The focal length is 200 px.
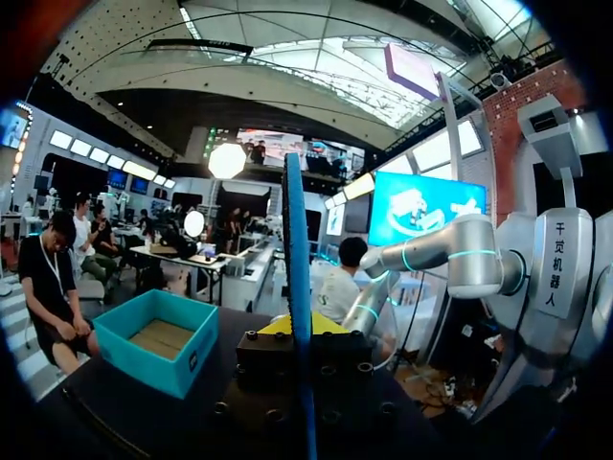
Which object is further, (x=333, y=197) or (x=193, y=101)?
(x=333, y=197)

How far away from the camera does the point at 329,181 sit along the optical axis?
21.206 ft

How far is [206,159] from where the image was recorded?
18.023 ft

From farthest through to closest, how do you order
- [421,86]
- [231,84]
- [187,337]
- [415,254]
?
1. [231,84]
2. [421,86]
3. [187,337]
4. [415,254]

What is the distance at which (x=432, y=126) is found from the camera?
3.564m

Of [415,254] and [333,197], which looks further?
[333,197]

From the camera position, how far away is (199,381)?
40.0 cm

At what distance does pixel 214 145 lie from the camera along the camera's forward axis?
5431 millimetres

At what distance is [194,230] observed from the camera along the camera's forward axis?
12.724ft

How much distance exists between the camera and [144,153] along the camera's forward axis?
467.6cm

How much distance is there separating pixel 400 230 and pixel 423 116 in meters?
4.413

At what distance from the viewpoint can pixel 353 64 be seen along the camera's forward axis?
3382 millimetres

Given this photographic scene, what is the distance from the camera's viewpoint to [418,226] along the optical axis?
4.788 feet

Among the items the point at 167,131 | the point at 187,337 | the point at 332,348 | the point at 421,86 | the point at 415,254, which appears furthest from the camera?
the point at 167,131

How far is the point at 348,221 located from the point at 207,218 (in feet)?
14.175

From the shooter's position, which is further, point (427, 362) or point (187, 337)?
point (427, 362)

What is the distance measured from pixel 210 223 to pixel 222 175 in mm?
1458

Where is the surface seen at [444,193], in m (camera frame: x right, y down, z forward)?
(1.149, -0.340, 1.353)

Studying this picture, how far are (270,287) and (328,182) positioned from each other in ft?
13.733

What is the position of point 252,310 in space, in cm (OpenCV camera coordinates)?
(-74.3, 108.1, 266.2)

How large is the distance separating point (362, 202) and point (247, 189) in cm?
360.1

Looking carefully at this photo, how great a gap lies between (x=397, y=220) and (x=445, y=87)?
5.975ft

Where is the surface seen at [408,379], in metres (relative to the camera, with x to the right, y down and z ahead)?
(0.942, 1.322, 1.309)
